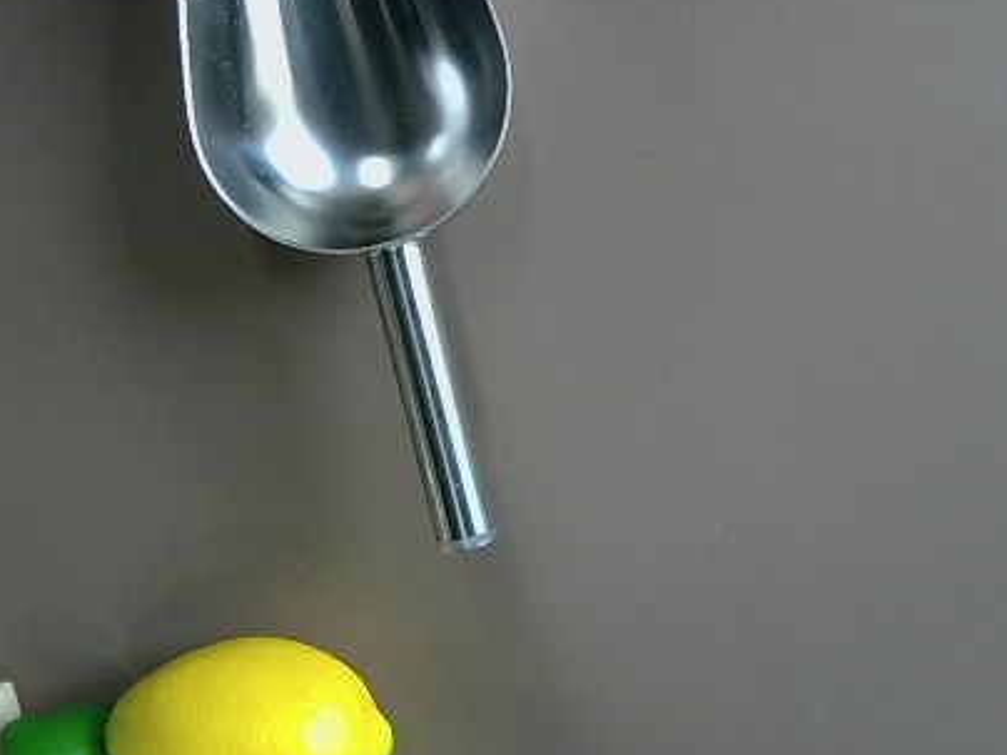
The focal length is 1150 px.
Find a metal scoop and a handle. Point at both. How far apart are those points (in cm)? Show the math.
Metal scoop: pixel (347, 78), depth ≈ 35.9 cm
Handle: pixel (419, 352), depth ≈ 34.4 cm
Offset in the image plane ≈ 8.8 cm
Depth offset = 35.9 - 34.4 = 1.5 cm
Straight-line distance = √(offset in the image plane² + depth offset²) = √(8.8² + 1.5²) = 8.9 cm
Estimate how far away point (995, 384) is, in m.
0.401
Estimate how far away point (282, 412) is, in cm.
40.0
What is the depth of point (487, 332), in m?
0.396
